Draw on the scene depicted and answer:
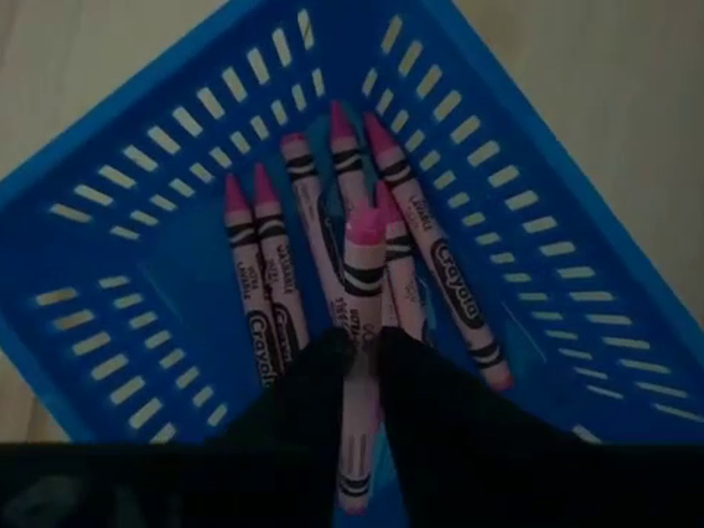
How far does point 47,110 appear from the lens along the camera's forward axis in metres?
0.146

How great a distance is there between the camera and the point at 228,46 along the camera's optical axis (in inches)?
3.80

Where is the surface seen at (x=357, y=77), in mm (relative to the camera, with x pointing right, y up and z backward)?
(1, 52, -134)

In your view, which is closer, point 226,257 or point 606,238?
point 606,238

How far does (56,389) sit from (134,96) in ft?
0.198

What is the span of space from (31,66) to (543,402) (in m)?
0.194

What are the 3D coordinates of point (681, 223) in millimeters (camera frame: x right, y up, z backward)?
(105, 13, -157)

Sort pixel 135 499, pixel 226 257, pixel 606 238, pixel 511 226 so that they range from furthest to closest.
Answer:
pixel 226 257
pixel 511 226
pixel 606 238
pixel 135 499

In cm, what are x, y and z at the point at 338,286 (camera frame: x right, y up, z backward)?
(-0.4, -0.7, -13.9)

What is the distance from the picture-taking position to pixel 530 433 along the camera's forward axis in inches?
2.44

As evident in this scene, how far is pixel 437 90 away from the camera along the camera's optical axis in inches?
4.36

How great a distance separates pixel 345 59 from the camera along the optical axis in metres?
0.127

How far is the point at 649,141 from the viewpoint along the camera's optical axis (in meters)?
0.156

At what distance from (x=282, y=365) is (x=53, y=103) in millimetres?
111

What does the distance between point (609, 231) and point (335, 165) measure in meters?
0.075

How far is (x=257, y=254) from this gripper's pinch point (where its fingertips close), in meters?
0.050

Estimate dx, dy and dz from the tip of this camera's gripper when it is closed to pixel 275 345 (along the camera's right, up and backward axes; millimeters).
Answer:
(-27, -4, -31)

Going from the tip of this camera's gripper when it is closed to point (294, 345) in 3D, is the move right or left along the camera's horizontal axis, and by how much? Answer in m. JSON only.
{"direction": "left", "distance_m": 0.021}

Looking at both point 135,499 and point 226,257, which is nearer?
point 135,499

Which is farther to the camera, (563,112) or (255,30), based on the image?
(563,112)

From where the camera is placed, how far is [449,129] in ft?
0.386

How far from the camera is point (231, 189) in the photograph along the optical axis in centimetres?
14.0

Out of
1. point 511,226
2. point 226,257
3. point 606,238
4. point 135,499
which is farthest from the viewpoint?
point 226,257

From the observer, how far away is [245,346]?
0.146 metres

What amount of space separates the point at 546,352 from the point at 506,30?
0.335ft

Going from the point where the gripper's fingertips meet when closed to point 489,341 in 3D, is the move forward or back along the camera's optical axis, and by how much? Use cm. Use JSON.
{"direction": "forward", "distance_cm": 3.4}

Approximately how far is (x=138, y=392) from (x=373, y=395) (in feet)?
0.188
